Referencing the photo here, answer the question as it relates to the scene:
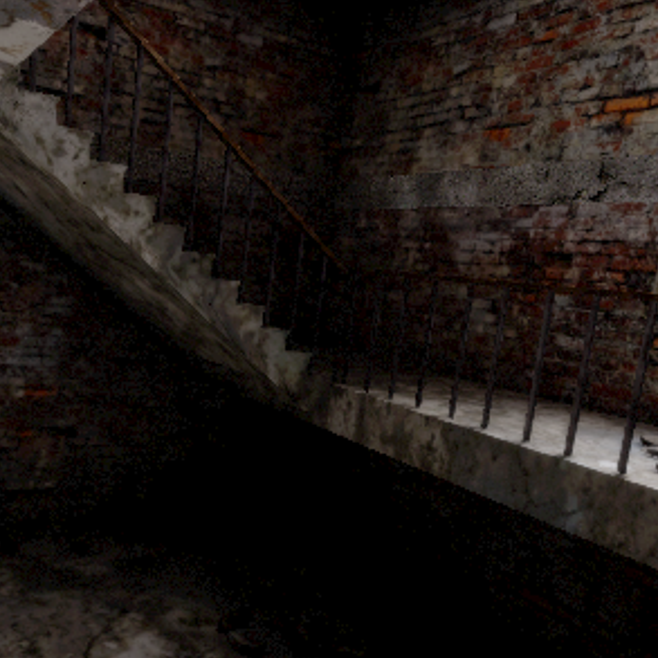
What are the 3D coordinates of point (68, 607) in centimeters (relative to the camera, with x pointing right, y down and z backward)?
(-187, 199, -478)

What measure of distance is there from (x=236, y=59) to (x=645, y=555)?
18.0ft

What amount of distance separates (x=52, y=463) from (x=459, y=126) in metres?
4.62

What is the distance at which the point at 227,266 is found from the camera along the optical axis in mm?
7066

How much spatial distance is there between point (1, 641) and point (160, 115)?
179 inches

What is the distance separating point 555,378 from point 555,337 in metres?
0.29

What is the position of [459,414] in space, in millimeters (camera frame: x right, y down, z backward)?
(724, 518, -4397)

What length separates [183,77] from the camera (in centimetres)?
655

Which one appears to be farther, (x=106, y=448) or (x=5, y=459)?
(x=106, y=448)

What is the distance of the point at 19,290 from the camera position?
19.3ft

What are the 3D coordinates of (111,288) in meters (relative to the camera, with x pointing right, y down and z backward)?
(-1.90, -0.34, -5.99)

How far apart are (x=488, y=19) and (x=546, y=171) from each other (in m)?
1.48

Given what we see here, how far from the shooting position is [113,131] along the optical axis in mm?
6214

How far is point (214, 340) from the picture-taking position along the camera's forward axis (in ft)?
16.9

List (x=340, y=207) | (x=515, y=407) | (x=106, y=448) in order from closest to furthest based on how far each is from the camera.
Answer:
1. (x=515, y=407)
2. (x=106, y=448)
3. (x=340, y=207)

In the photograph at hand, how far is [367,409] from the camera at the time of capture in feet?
15.2

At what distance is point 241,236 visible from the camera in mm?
7115

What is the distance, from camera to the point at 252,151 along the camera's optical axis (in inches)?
278

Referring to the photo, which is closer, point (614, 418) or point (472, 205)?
point (614, 418)

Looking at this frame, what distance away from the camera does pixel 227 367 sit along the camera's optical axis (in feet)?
18.7

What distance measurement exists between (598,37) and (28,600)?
221 inches

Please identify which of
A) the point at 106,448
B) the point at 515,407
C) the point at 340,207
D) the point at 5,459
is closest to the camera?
the point at 515,407
